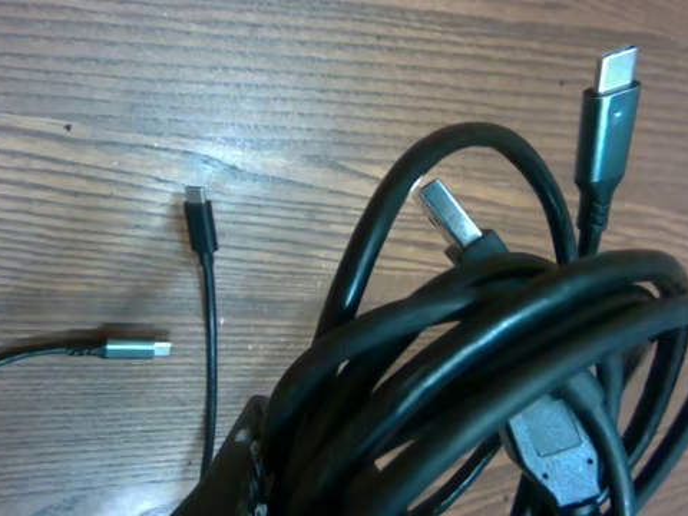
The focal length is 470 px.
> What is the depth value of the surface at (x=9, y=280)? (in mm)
~182 millimetres
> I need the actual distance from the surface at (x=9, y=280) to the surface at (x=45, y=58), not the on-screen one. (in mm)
~94 millimetres
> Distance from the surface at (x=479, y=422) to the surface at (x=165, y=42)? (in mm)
~207 millimetres
